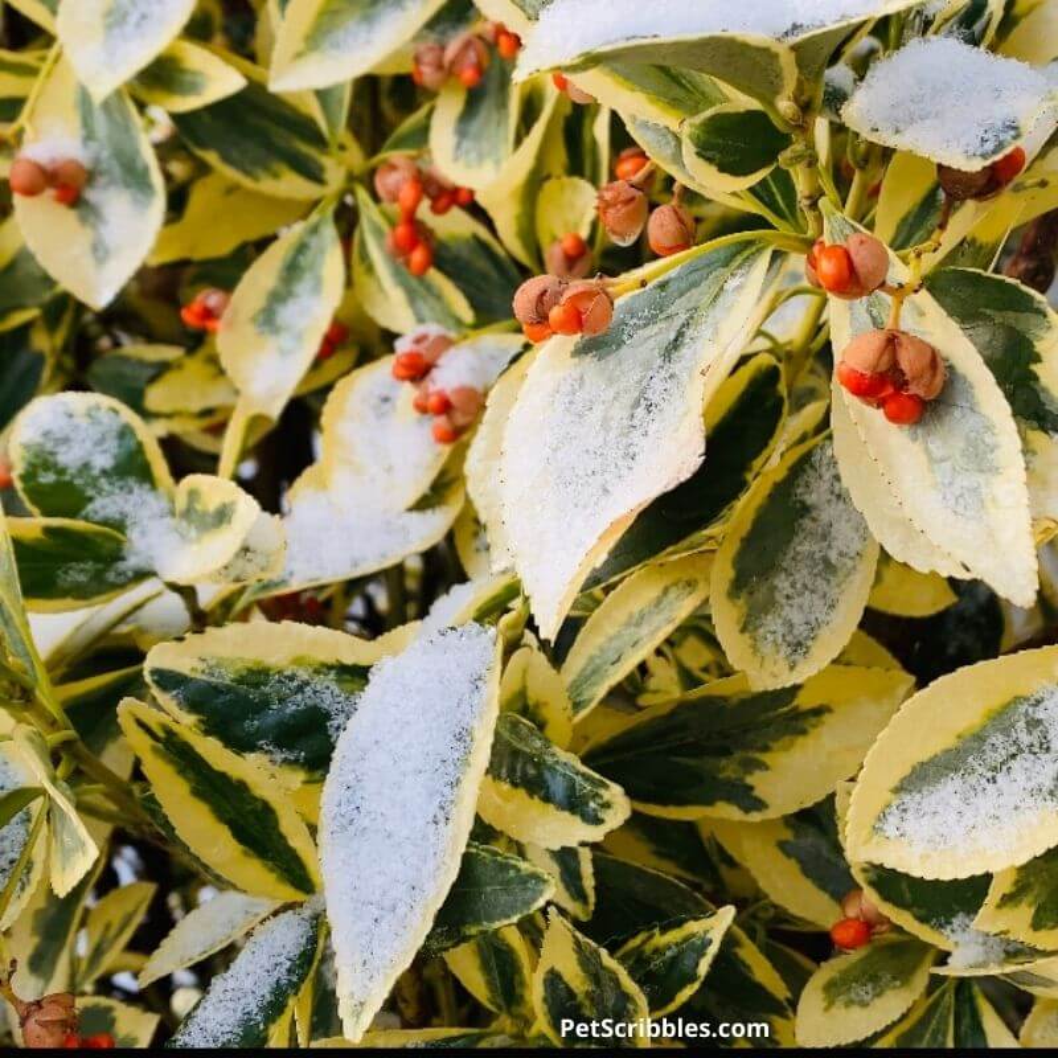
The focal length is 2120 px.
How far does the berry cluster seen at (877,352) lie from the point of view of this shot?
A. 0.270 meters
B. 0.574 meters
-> A. 0.270 meters
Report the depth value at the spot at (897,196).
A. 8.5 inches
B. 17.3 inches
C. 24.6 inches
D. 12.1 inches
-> D. 12.1 inches
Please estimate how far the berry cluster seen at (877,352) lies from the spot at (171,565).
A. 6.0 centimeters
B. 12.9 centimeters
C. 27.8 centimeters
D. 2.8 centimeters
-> B. 12.9 centimeters
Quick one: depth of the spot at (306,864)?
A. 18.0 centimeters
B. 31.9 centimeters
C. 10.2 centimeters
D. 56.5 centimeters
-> B. 31.9 centimeters
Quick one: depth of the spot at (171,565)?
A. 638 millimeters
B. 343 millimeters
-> B. 343 millimeters
